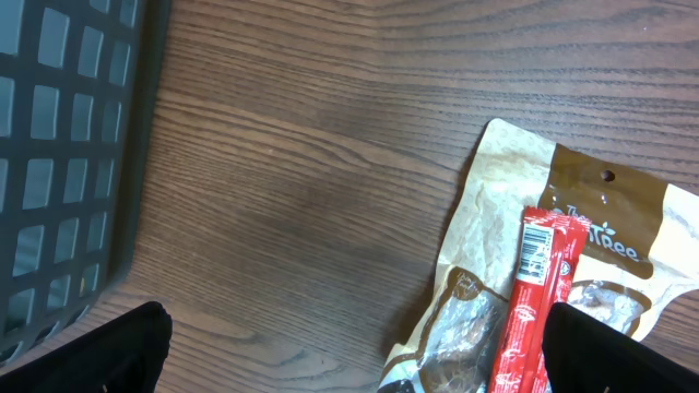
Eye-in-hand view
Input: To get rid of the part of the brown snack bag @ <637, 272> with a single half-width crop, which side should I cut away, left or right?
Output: Right.
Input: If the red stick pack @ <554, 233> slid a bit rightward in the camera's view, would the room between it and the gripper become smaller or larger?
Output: Larger.
